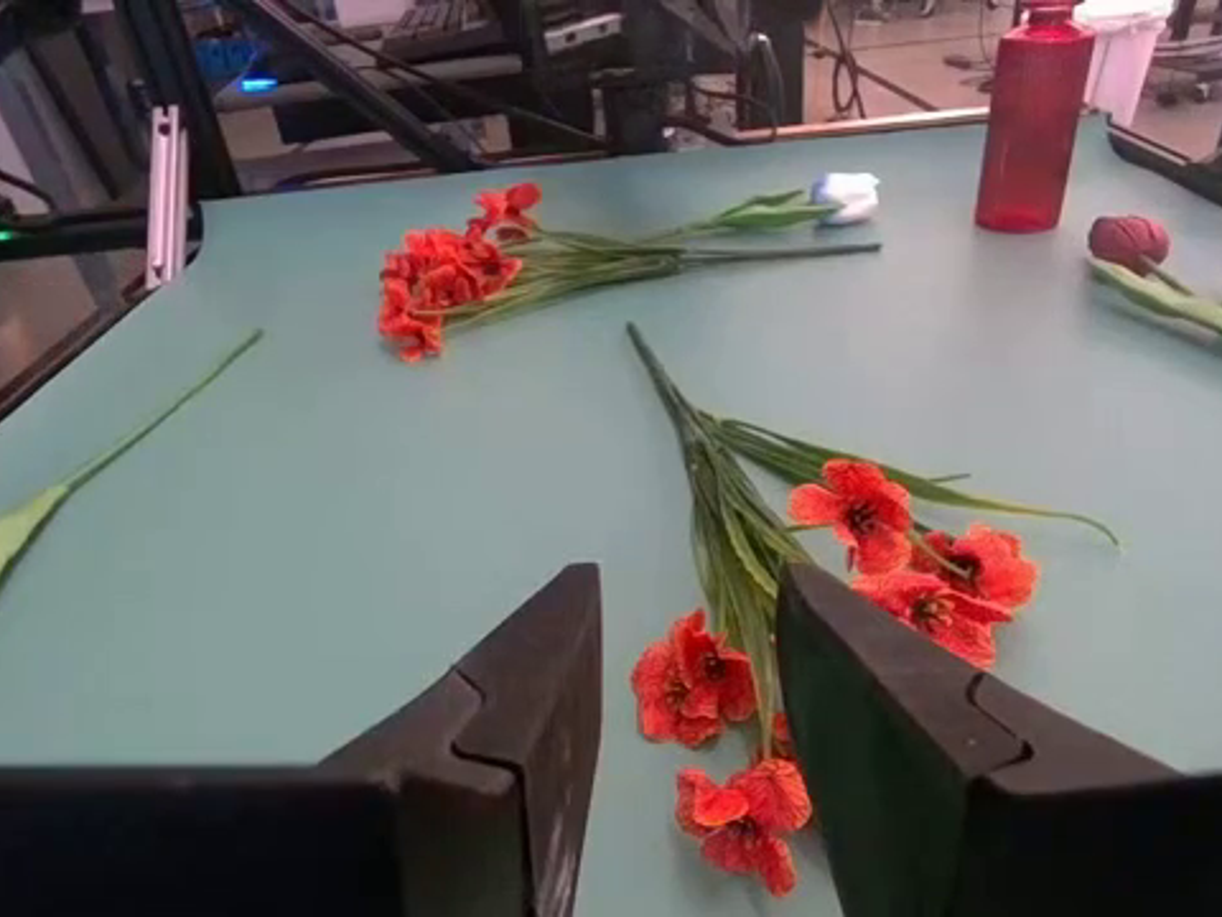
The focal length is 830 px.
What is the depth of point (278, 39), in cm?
61.7
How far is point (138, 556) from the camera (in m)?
0.340
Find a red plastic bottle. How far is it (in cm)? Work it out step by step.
Position in the image: (1042, 64)
Edge pixels: (991, 106), (1076, 123)
Size in the image = √((1076 − 991)² + (123 − 106)²) = 87 px
Actual size ≈ 5.2 cm
Distance = focal length × actual size / size in the image = 830 × 5.2 / 87 = 49.6 cm
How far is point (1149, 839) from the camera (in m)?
0.043
